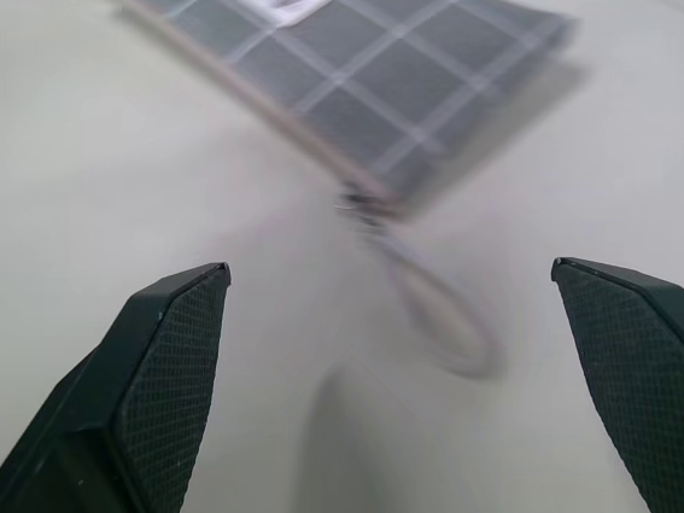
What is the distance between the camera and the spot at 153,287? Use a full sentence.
The spot at 153,287 lies at roughly 8.1 cm from the camera.

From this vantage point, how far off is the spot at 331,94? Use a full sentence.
From the look of it, the spot at 331,94 is 17.8 cm from the camera.

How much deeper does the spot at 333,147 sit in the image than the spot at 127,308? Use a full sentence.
Measured from the camera, the spot at 333,147 sits behind the spot at 127,308 by 9.3 cm.

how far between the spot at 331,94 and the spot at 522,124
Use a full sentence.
The estimated distance from the spot at 522,124 to the spot at 331,94 is 7.8 cm.

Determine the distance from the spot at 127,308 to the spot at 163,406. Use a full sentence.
The distance of the spot at 127,308 from the spot at 163,406 is about 1.6 cm.

